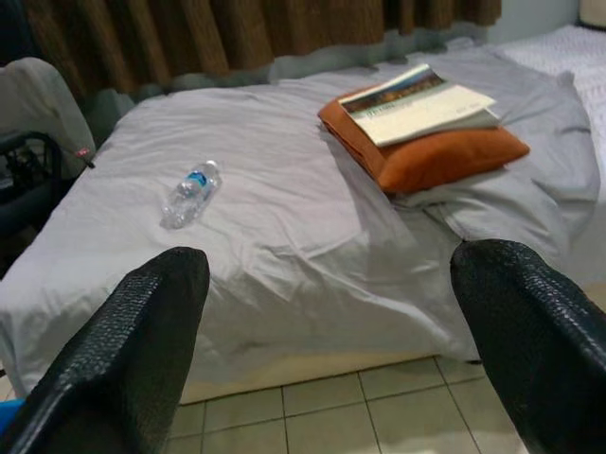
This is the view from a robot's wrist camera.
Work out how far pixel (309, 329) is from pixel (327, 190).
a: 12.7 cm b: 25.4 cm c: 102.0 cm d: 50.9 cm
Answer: b
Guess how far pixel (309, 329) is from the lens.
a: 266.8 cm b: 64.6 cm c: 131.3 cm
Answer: b
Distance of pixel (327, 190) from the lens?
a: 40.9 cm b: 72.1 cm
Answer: b
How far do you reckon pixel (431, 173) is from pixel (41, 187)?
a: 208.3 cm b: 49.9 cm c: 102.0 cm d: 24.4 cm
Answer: c
